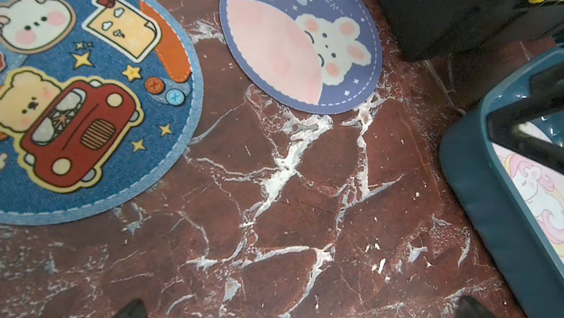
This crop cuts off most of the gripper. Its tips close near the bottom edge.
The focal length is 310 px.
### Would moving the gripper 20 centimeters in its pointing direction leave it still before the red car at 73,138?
no

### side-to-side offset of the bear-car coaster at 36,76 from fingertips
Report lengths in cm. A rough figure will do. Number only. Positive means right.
-18

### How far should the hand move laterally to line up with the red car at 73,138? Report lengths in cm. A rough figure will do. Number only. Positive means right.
-15

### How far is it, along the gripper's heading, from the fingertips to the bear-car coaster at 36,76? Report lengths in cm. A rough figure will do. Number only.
14

